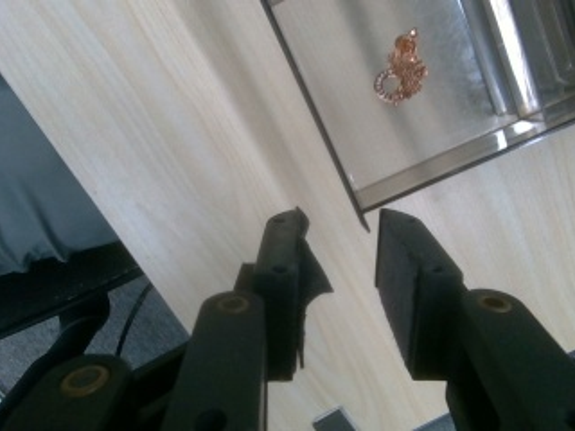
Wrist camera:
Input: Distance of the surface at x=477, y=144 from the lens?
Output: 20.8 centimetres.
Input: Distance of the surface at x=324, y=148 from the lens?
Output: 20.9 centimetres.
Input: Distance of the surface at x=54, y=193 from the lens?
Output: 26.1 centimetres.
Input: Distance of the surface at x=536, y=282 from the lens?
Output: 22.7 centimetres.
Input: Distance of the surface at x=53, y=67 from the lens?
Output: 20.1 centimetres.
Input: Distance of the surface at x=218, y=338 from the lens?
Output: 6.2 centimetres.
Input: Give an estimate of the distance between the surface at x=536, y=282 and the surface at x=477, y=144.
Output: 9.4 centimetres.
